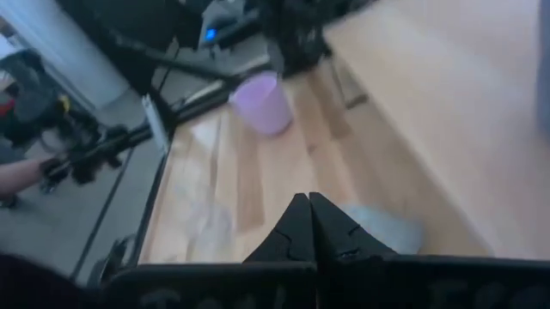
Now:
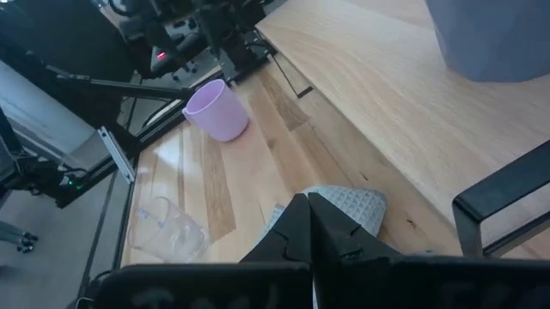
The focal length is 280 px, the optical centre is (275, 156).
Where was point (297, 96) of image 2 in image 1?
[346, 106]
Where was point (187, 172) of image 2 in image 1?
[221, 157]
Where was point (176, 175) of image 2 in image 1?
[209, 157]
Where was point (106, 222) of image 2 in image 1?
[124, 181]
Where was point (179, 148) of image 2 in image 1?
[216, 130]
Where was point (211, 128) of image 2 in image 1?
[255, 121]
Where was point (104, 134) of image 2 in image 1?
[147, 103]
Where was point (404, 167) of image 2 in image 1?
[478, 225]
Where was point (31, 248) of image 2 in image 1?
[52, 190]
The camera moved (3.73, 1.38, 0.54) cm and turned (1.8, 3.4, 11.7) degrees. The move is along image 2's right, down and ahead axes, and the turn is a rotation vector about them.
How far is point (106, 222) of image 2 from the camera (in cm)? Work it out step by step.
Same point in image 1: (124, 181)
Lens distortion: small
Without the rotation = (124, 181) rotated by (-1.8, -3.4, -11.7) degrees = (111, 224)
Shift in x = 111 − 106 = 5 px, too small to triangulate
Depth ≈ 231.9 cm
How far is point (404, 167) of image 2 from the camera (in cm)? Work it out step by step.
Same point in image 1: (478, 225)
Lens distortion: small
Without the rotation = (478, 225) rotated by (-1.8, -3.4, -11.7) degrees = (465, 192)
Shift in x = 465 − 404 = 61 px
Pixels from centre = 465 − 275 = 190 px
Depth = (focal length × move right − pixels from centre × move ahead) / shift = (280 × 3.73 − 190 × 0.54) / 61 = (1044.4 − 102.6) / 61 = 941.8 / 61 = 15.4 cm
